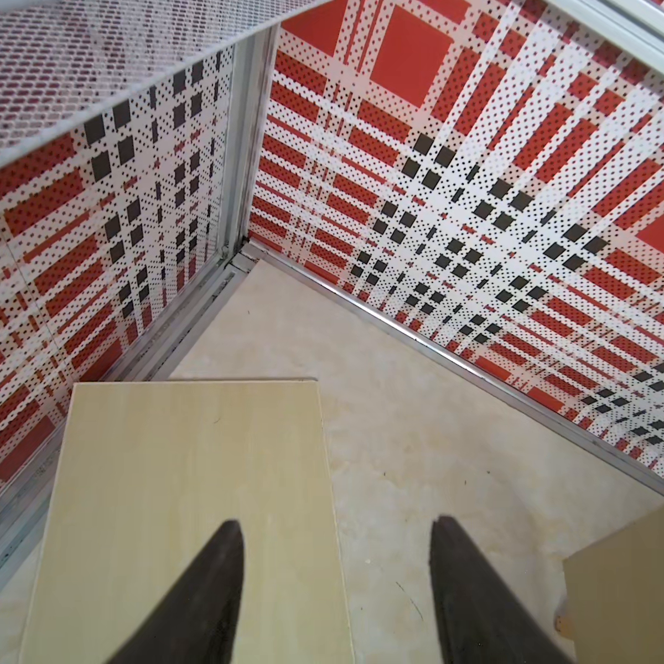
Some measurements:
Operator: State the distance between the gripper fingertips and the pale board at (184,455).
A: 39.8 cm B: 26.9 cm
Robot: A
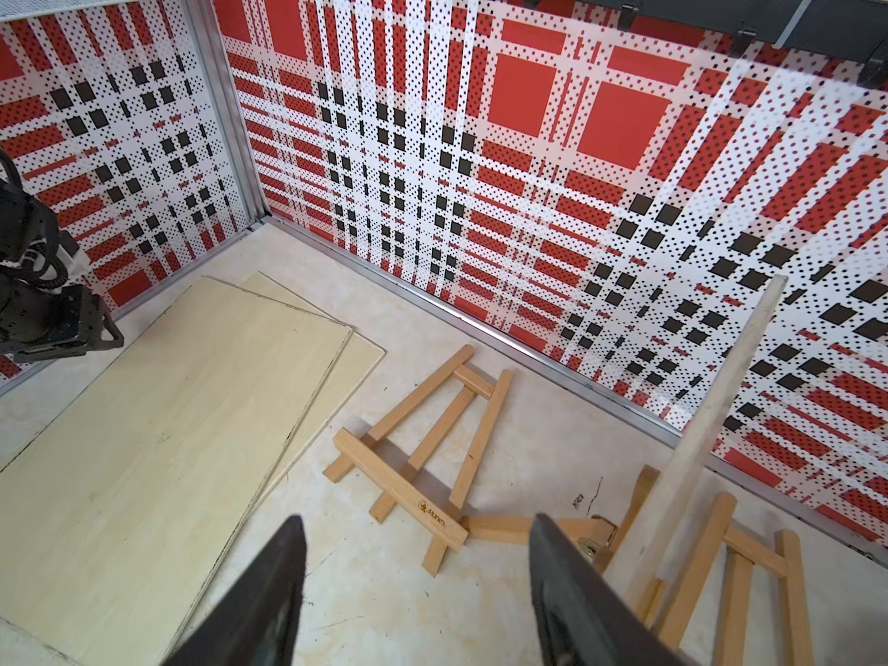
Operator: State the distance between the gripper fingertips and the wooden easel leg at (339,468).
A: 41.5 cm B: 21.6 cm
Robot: A
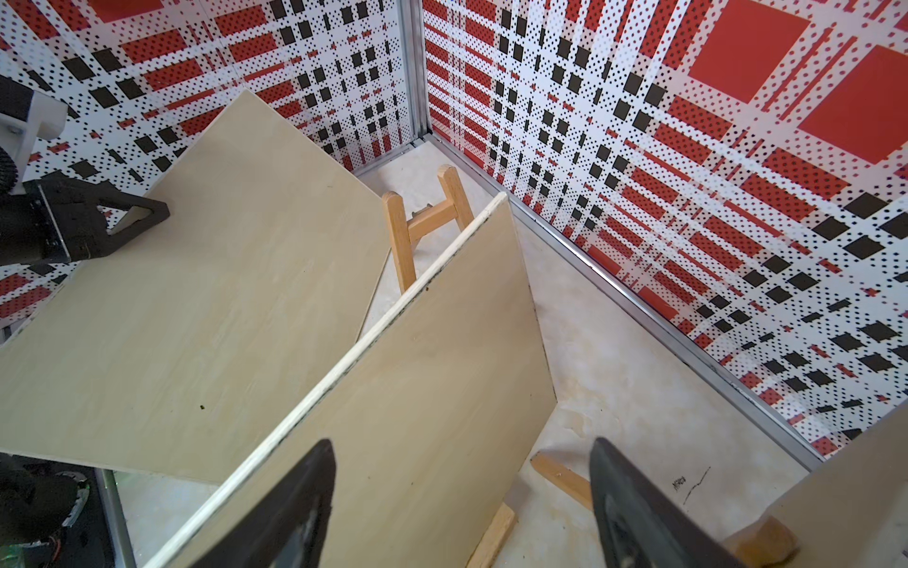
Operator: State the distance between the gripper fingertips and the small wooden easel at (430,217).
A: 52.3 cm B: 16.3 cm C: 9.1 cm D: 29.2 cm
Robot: D
